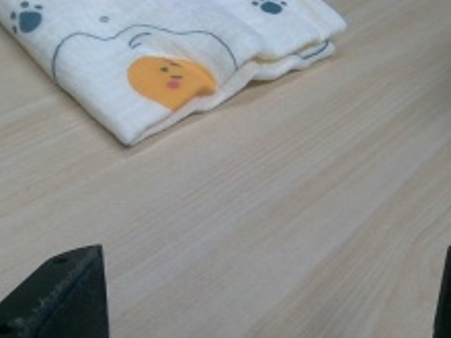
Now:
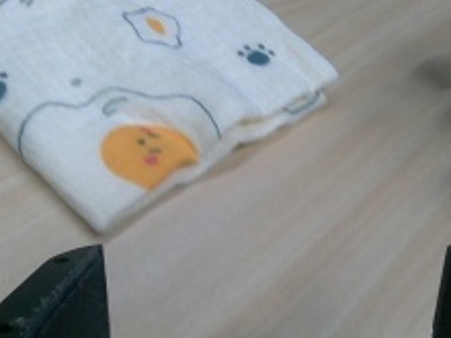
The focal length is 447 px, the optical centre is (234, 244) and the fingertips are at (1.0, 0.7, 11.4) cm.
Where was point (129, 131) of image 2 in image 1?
[153, 61]
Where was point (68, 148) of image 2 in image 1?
[98, 71]
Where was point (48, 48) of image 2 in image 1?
out of view
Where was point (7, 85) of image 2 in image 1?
[42, 15]
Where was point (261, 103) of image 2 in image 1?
[274, 43]
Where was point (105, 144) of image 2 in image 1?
[131, 70]
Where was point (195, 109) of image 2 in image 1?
[214, 43]
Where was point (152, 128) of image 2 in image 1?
[174, 59]
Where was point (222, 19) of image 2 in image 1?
out of view
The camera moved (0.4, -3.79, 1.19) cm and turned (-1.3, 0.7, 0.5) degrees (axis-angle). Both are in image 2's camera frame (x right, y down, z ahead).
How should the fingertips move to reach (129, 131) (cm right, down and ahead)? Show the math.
Same point in image 1: (153, 61)
Lens distortion: small
With the camera's turn undone = (153, 61) rotated by (1.3, -0.7, -0.5) degrees = (145, 49)
Shift in y = 49 - 131 = -82 px
Pixels from centre = 49 - 244 = -195 px
Depth = (focal length * move down - pixels from centre * move ahead) / shift = (447 * (-3.79) - (-195) * 1.19) / (-82) = (-1694.13 - (-232.05)) / (-82) = -1462.08 / (-82) = 17.8 cm
Right of the camera = (x - centre x) * depth / focal length = (129 - 234) * 17.8 / 447 = -4.2 cm
Down from the camera = (y - centre y) * depth / focal length = (131 - 244) * 17.8 / 447 = -4.5 cm
Offset = (right, down, depth) - fingertips = (-4.2, -4.5, 17.8) - (1.0, 0.7, 11.4) = (-5.2, -5.2, 6.4) cm
Between the fingers? no
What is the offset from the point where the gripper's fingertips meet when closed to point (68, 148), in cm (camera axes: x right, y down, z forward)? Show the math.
Same point in image 1: (98, 71)
Lens distortion: small
With the camera's turn undone = (98, 71) rotated by (1.3, -0.7, -0.5) degrees = (89, 60)
Shift in y = 60 - 148 = -88 px
Pixels from centre = 60 - 244 = -184 px
Depth = (focal length * move down - pixels from centre * move ahead) / shift = (447 * (-3.79) - (-184) * 1.19) / (-88) = (-1694.13 - (-218.96)) / (-88) = -1475.17 / (-88) = 16.8 cm
Right of the camera = (x - centre x) * depth / focal length = (68 - 234) * 16.8 / 447 = -6.2 cm
Down from the camera = (y - centre y) * depth / focal length = (148 - 244) * 16.8 / 447 = -3.6 cm
Offset = (right, down, depth) - fingertips = (-6.2, -3.6, 16.8) - (1.0, 0.7, 11.4) = (-7.2, -4.3, 5.4) cm
Between the fingers? no
